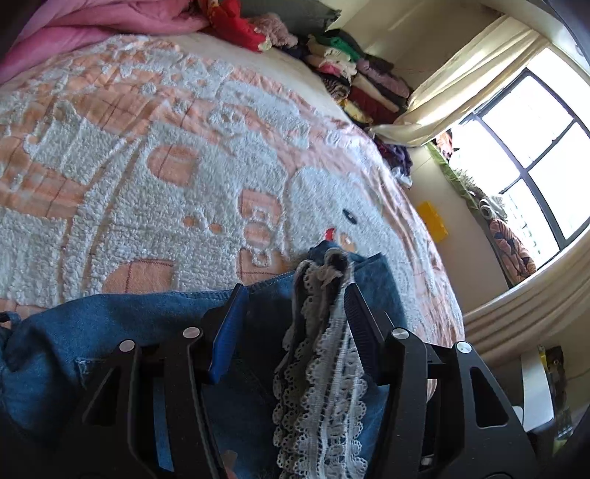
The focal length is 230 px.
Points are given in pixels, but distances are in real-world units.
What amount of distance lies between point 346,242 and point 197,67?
38.8 centimetres

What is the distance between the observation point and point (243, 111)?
0.287 m

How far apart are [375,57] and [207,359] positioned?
2108 millimetres

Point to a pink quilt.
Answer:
(85, 26)

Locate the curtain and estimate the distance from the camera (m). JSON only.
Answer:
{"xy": [460, 81], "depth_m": 1.123}

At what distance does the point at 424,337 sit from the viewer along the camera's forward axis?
0.912 ft

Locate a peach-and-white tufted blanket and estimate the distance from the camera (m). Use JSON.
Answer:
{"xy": [207, 192], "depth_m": 0.182}

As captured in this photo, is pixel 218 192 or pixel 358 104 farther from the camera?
pixel 358 104

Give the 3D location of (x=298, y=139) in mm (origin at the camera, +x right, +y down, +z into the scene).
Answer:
(7, -161, 358)

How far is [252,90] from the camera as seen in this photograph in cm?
39.4

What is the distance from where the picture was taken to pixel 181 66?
10.62 inches

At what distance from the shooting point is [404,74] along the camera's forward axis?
163.8cm

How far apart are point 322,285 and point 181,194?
12.8cm

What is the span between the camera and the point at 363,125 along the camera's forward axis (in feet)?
5.201

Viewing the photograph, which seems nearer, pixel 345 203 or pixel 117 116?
pixel 117 116

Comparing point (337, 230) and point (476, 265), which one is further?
point (476, 265)

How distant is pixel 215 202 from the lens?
0.596 ft

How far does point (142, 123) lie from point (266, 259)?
0.182 meters

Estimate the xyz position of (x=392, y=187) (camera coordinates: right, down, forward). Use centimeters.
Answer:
(26.6, -13.0, 56.7)

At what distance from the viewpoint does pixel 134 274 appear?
11.3 cm
